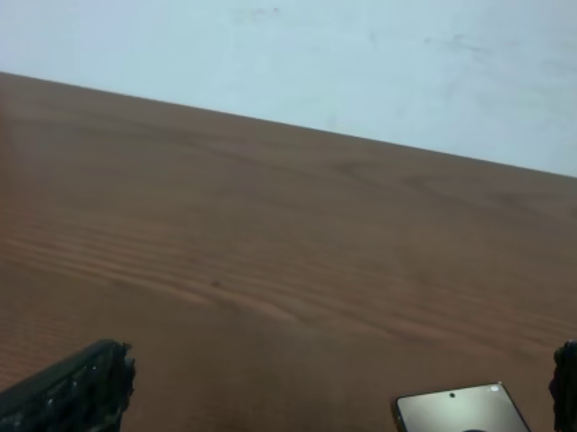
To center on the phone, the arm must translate right.
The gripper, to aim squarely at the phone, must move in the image down.
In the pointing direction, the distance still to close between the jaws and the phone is 10.8 cm.
